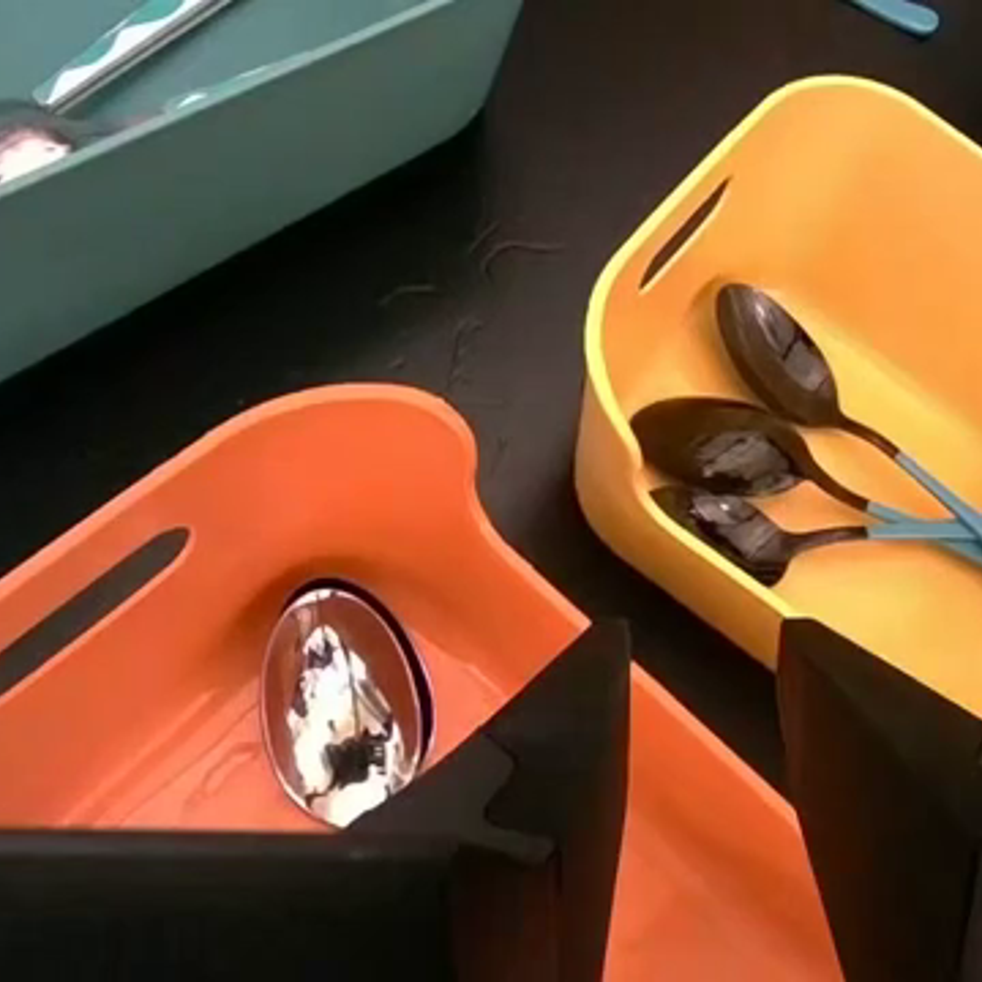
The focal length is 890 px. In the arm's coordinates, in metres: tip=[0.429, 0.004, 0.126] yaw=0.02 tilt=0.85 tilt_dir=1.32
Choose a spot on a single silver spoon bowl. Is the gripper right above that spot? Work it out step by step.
Single silver spoon bowl: pixel (345, 707)
Going straight down, the gripper lands at: (506, 799)
Offset right in the picture ≈ -0.042 m
Offset up in the picture ≈ 0.014 m
Picture right, in the arm's axes = (cos(yaw), sin(yaw)) = (cos(0.02), sin(0.02)) = (1.000, 0.020)
Picture up, in the arm's axes = (-sin(yaw), cos(yaw)) = (-0.020, 1.000)
Move = offset right × picture right + offset up × picture up = -0.042 × (1.000, 0.020) + 0.014 × (-0.020, 1.000) = (-0.042, 0.013) m
New position = tip + move = (0.429, 0.004) + (-0.042, 0.013) = (0.387, 0.017) m
Length of the move = √((-0.042)² + 0.013²) = 0.044 m
Lined up (within 0.02 m)? 0.044 ≥ 0.02, so no
